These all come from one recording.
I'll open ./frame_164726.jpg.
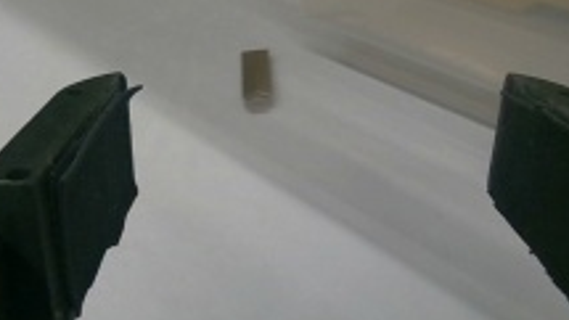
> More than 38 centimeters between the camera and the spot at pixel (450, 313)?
no
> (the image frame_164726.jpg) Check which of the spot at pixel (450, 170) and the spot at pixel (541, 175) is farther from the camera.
the spot at pixel (450, 170)
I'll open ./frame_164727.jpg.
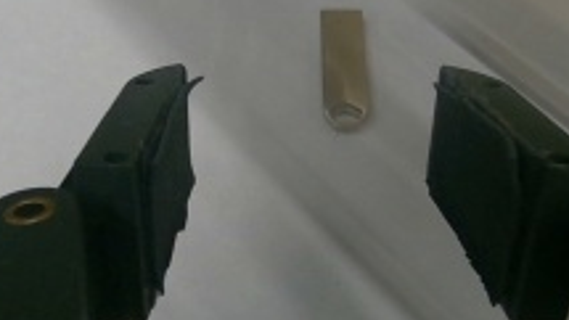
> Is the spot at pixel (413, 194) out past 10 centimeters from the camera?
yes
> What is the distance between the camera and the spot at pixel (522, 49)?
16.7 centimeters
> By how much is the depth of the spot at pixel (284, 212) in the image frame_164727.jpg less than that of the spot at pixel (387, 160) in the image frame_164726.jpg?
5.2 centimeters
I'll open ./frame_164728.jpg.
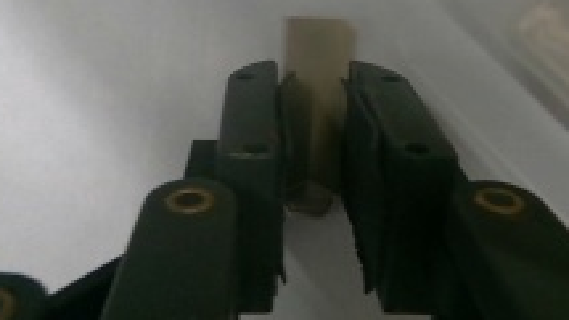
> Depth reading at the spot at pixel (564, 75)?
11.7 centimeters
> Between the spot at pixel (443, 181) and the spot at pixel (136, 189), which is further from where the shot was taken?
the spot at pixel (136, 189)
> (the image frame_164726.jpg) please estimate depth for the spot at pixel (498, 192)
10.7 centimeters
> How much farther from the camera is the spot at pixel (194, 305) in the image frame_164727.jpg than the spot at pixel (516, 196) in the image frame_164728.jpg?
6.7 centimeters
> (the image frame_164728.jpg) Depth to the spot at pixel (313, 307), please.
11.0 centimeters
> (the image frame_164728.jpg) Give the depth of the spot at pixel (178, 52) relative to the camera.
11.5 centimeters
